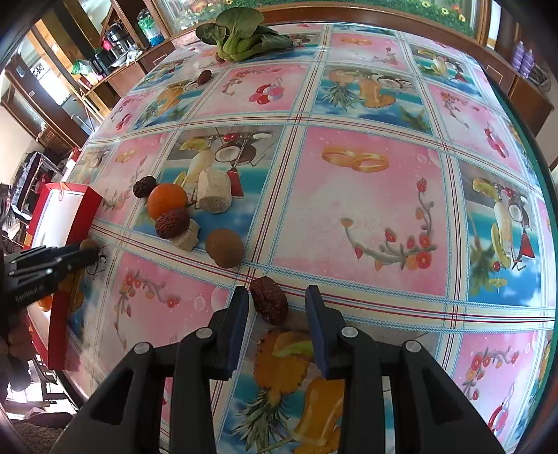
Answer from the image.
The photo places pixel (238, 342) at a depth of 8 centimeters.
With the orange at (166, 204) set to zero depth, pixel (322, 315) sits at -5 centimeters.
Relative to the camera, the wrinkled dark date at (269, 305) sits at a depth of 12 centimeters.
